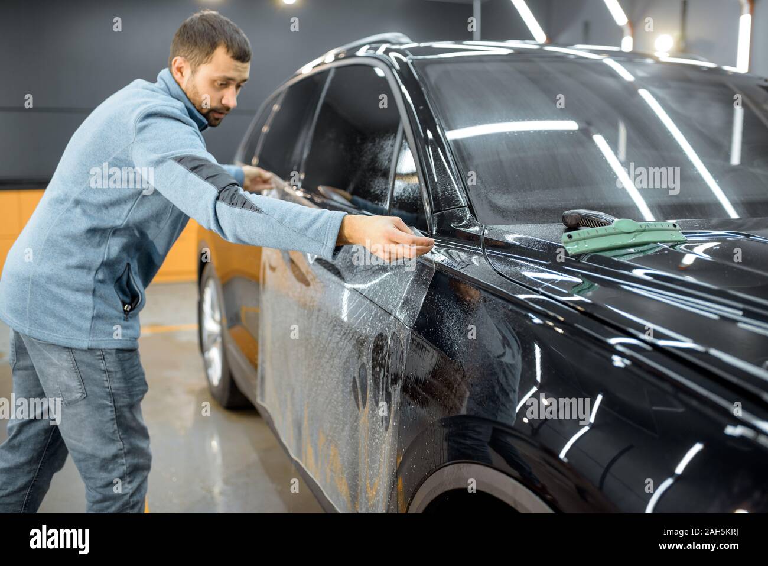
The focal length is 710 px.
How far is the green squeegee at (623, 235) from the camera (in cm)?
135.6
